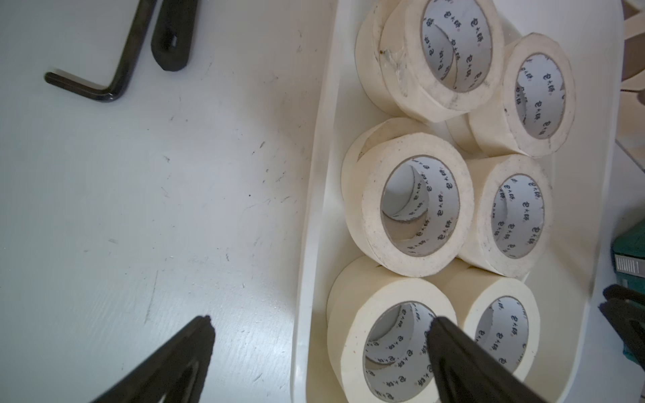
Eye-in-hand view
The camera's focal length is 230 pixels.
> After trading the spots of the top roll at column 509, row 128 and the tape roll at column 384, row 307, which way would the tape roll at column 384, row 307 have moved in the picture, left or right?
right
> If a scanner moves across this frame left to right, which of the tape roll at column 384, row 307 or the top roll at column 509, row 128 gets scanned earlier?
the tape roll
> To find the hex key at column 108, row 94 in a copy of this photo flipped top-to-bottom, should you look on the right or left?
left
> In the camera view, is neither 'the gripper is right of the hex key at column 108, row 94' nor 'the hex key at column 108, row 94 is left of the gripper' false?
yes
